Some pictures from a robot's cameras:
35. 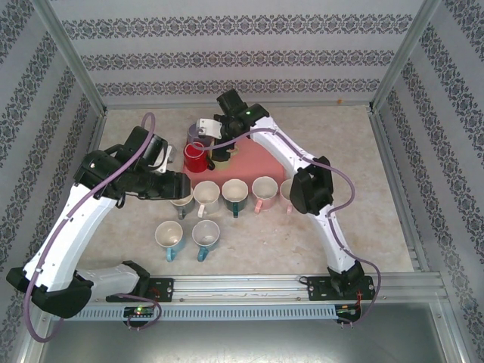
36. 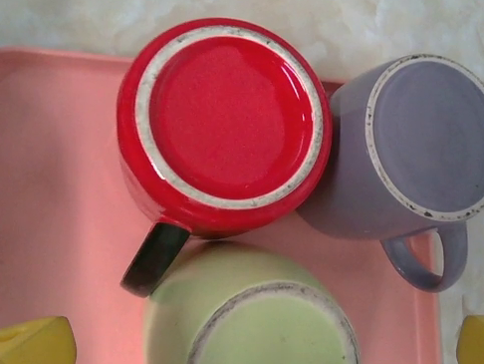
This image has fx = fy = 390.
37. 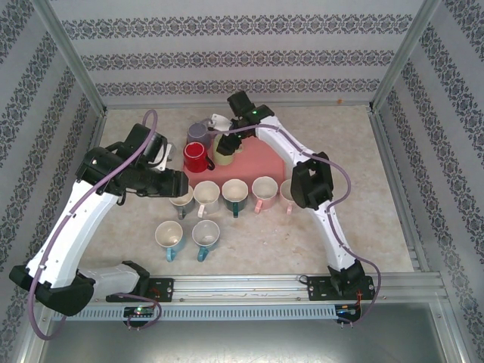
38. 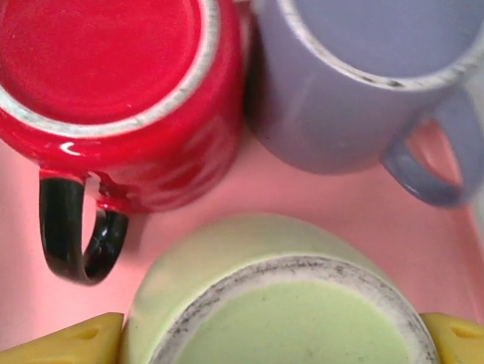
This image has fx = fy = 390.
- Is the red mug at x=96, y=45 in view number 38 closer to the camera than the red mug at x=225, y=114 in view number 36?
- Yes
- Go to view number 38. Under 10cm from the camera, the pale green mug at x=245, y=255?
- Yes
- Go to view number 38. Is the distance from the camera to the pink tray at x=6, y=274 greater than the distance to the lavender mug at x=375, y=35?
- Yes
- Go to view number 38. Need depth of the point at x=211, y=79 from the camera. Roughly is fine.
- About 11cm
